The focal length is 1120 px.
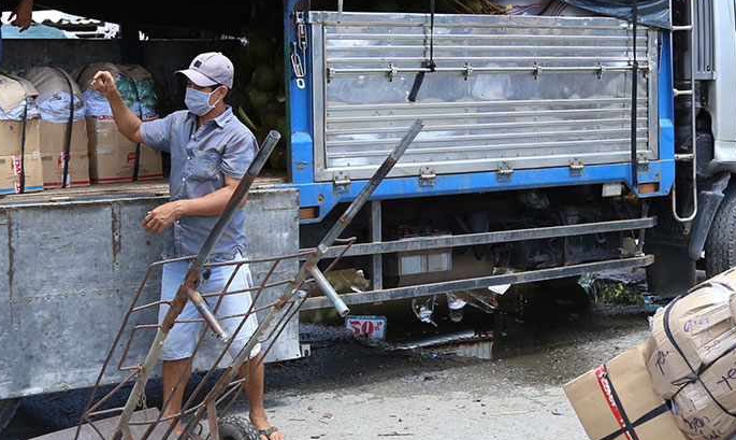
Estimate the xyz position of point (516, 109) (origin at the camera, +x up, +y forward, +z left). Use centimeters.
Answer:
(63, 631, -84)

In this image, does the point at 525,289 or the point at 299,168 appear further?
the point at 525,289

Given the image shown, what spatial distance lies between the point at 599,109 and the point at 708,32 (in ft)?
3.70

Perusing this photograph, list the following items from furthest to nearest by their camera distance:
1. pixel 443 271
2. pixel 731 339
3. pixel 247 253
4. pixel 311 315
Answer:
pixel 311 315, pixel 443 271, pixel 247 253, pixel 731 339

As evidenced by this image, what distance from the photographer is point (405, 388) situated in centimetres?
631

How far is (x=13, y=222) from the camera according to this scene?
5070 mm

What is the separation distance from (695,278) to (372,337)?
230 centimetres

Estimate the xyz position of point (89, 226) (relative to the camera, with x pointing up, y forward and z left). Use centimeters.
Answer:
(-3, 526, 126)

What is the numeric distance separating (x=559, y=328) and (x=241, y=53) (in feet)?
9.44

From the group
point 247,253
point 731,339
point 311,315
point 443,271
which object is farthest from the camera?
point 311,315

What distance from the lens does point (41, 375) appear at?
17.1 ft

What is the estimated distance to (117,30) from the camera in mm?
8345

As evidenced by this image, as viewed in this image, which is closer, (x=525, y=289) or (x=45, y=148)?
(x=45, y=148)

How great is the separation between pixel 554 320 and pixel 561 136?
200 centimetres

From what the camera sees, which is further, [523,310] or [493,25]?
[523,310]

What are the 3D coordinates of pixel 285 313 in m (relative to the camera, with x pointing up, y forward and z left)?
(-0.40, 4.91, 0.35)

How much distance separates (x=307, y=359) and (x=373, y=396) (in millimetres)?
1084

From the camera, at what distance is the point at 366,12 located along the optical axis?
595cm

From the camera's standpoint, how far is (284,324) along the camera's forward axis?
4.53 m

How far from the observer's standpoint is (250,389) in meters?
5.27

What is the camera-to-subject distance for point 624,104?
6.72 m

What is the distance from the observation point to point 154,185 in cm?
590

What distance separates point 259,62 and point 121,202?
66.7 inches
